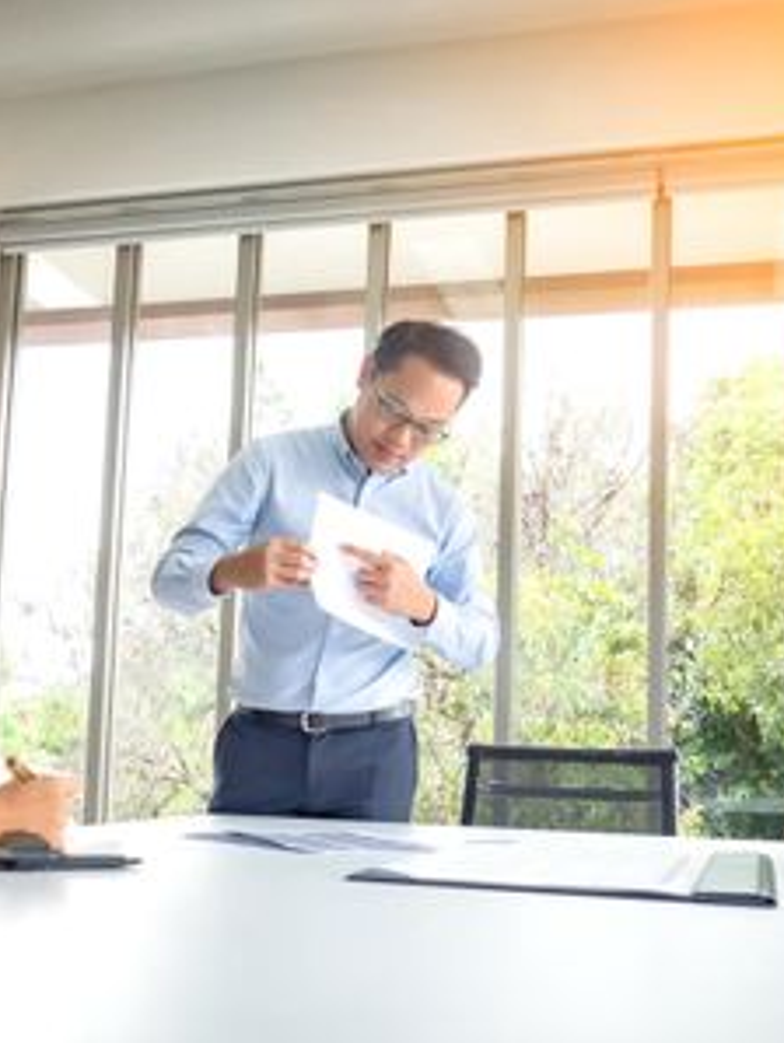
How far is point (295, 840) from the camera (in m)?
1.66
